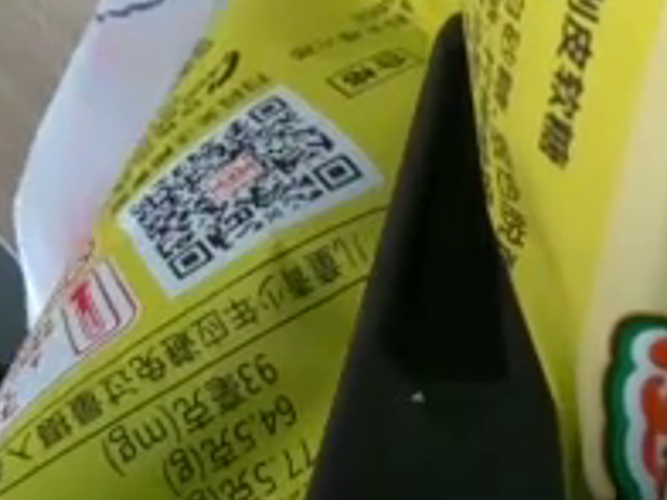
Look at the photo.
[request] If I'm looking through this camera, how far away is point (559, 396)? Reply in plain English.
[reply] Estimated at 7.2 cm.
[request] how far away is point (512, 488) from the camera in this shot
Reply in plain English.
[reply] Maybe 6.9 cm.
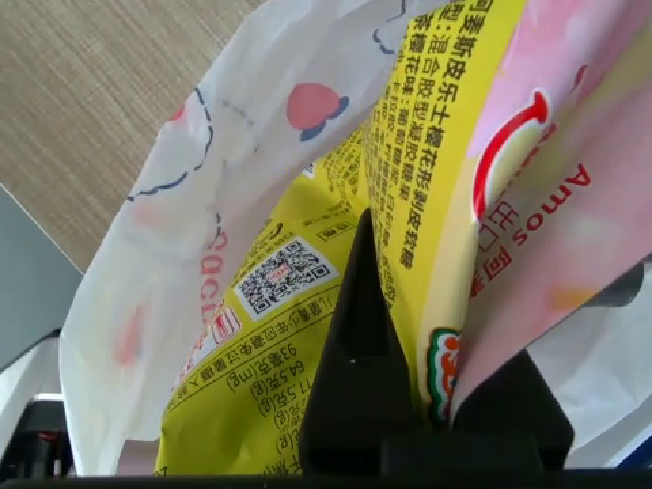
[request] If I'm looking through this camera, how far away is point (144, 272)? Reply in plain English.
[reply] Estimated at 16.8 cm.
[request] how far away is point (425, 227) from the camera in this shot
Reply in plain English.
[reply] Maybe 6.4 cm.
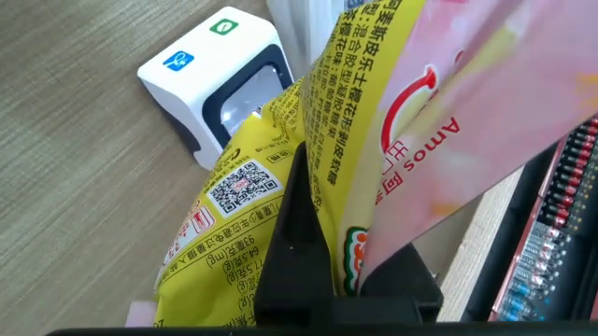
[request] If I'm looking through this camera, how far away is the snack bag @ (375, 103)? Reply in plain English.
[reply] Estimated at 5.9 cm.
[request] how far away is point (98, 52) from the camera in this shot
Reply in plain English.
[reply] Maybe 19.3 cm.
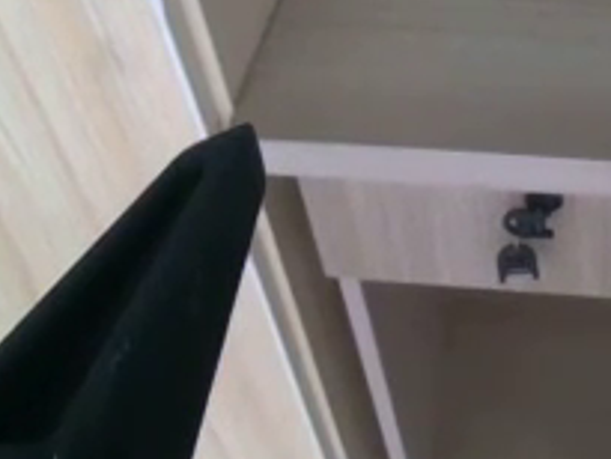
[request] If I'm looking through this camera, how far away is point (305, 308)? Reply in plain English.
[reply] Estimated at 69.0 cm.
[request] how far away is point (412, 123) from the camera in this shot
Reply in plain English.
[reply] Maybe 53.4 cm.
